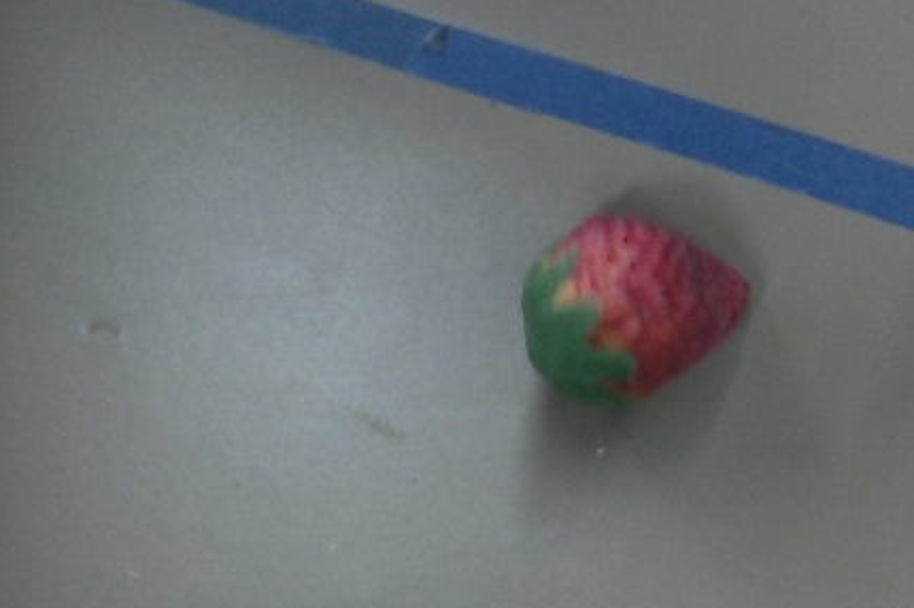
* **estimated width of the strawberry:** 1.3 inches
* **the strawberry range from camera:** 6.0 inches
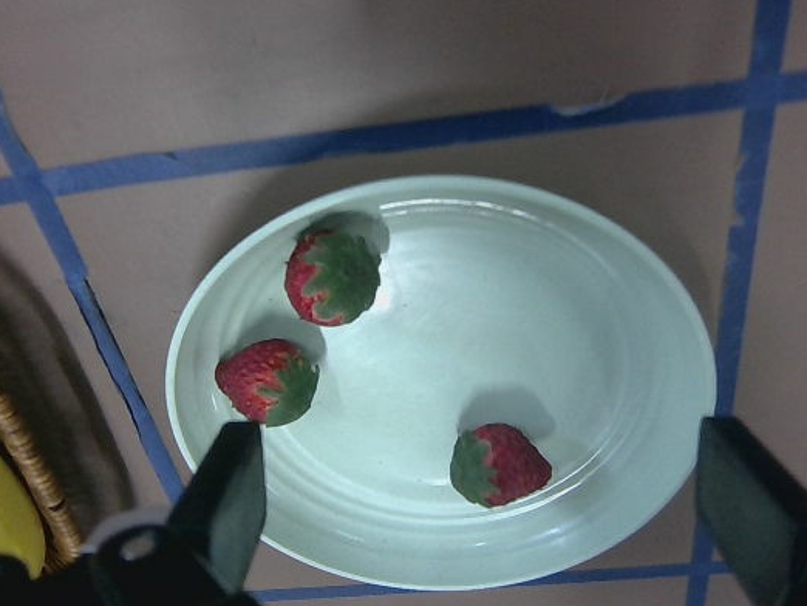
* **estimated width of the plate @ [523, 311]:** 7.5 inches
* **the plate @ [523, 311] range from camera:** 10.2 inches
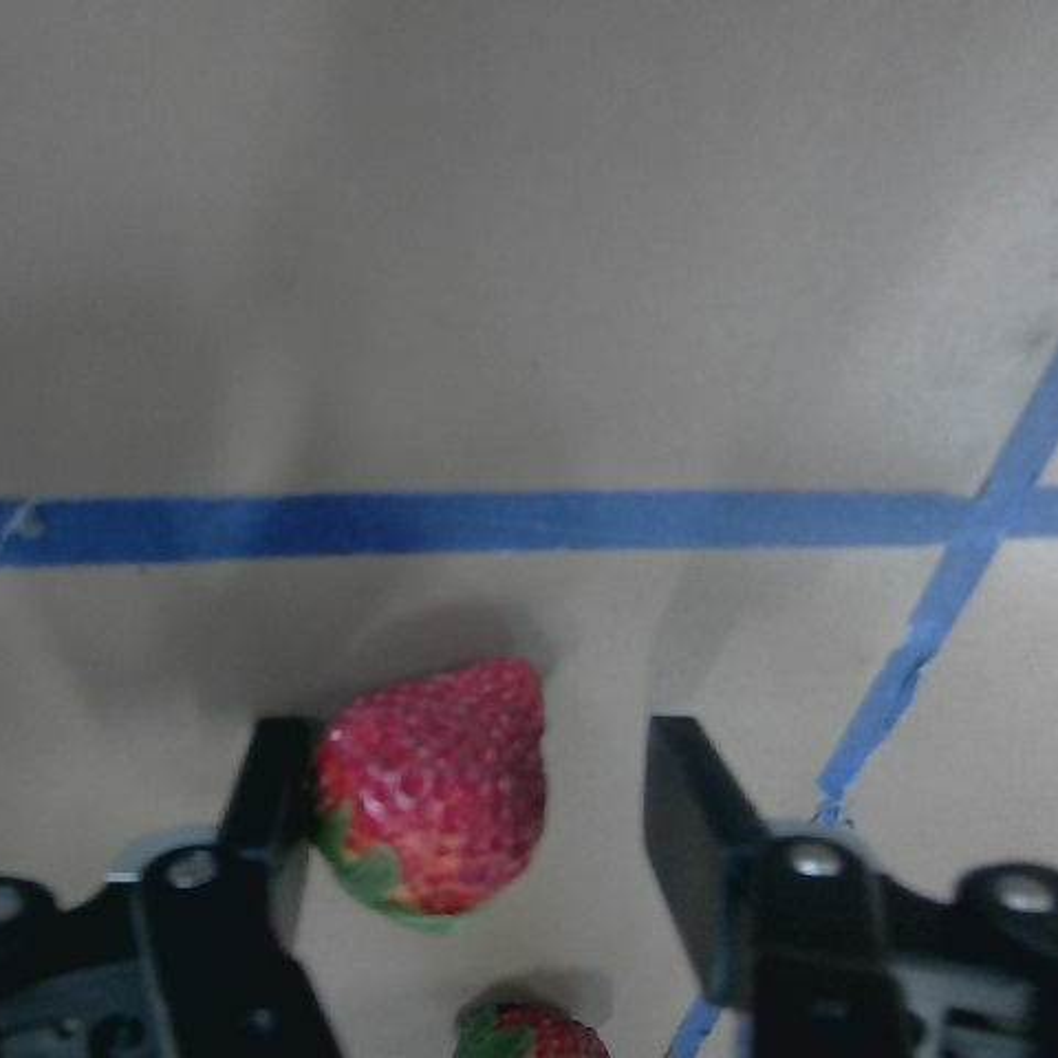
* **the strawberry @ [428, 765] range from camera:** 5.1 inches
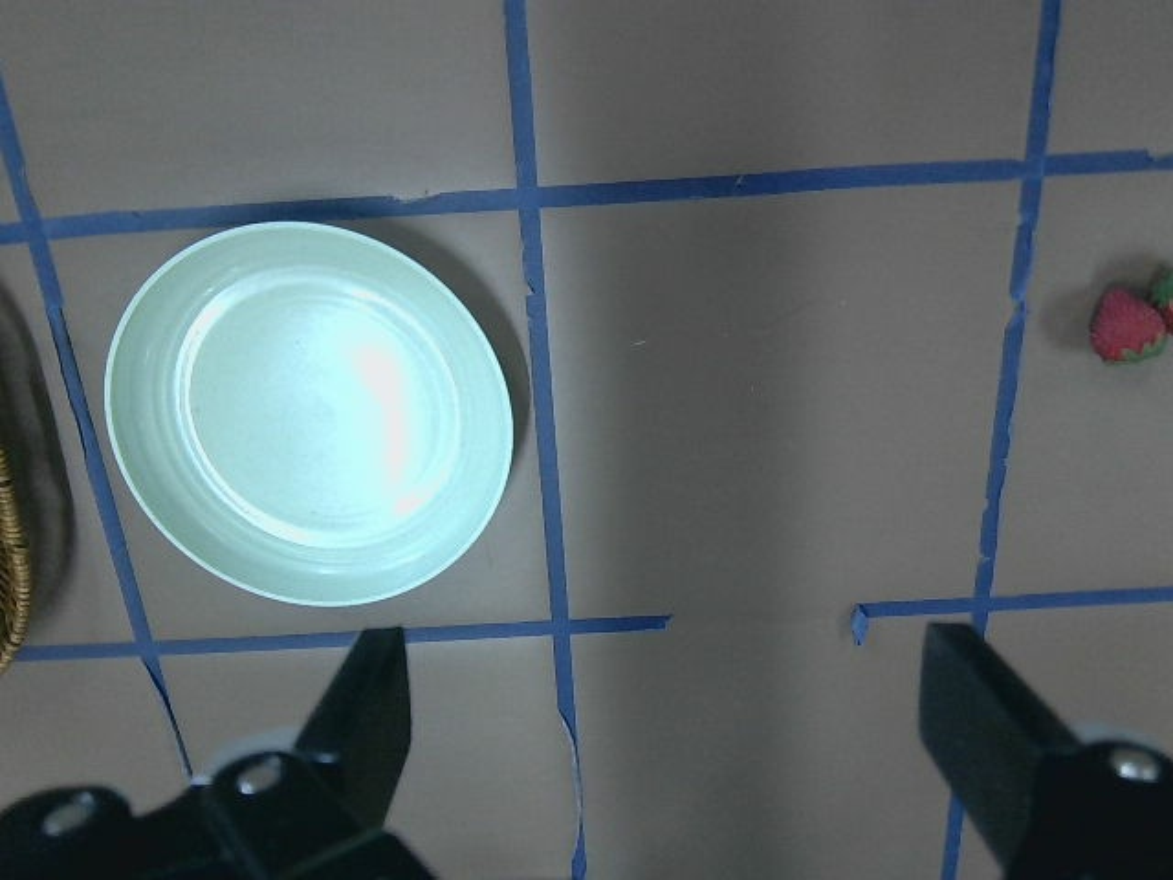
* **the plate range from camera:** 17.2 inches
